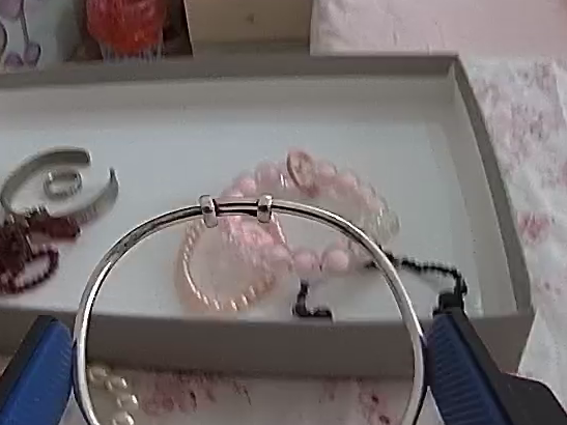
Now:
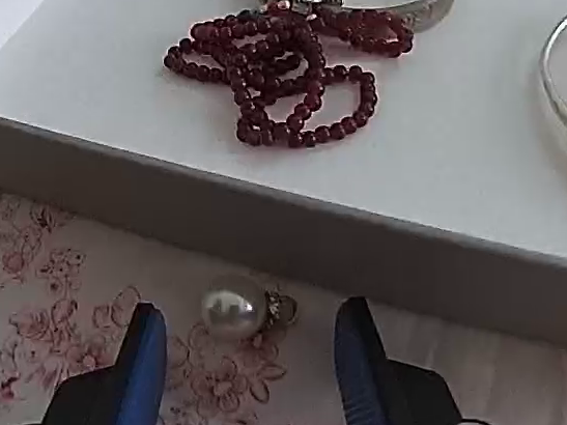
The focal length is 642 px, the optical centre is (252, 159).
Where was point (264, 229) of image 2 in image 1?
out of view
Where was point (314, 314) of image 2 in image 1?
hidden
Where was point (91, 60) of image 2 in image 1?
out of view
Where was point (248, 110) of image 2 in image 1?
out of view
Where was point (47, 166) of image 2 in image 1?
out of view
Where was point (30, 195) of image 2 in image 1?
out of view
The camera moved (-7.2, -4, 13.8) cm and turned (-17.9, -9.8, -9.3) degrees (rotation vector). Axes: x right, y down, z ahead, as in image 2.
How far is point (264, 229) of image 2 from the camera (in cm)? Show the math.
In image 1: out of view, so can't triangulate
Estimated depth ≈ 12.0 cm
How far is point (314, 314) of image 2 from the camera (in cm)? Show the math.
In image 1: hidden, so can't triangulate
Estimated depth ≈ 13.2 cm
